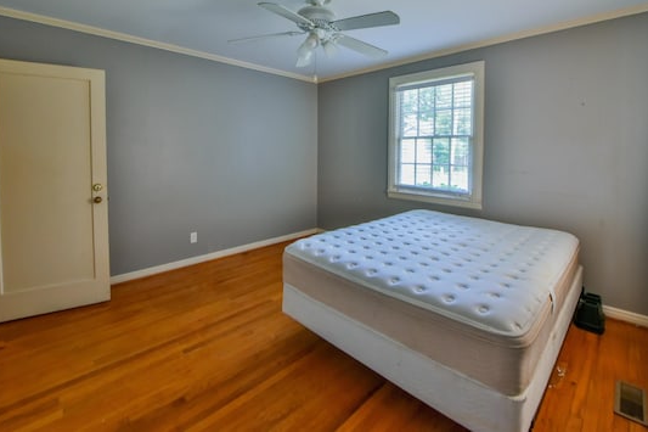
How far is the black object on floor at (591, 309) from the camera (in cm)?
246.1
